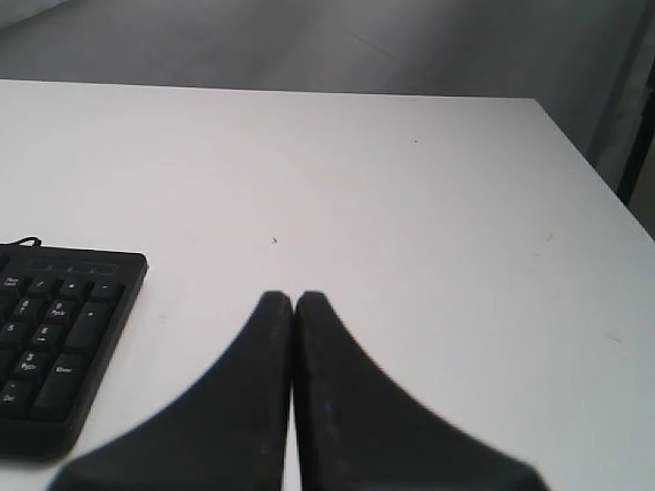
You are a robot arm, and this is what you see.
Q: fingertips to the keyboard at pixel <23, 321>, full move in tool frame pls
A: 5.9 inches to the left / 4.1 inches down / 7.2 inches forward.
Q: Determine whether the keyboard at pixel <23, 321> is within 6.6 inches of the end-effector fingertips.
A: No.
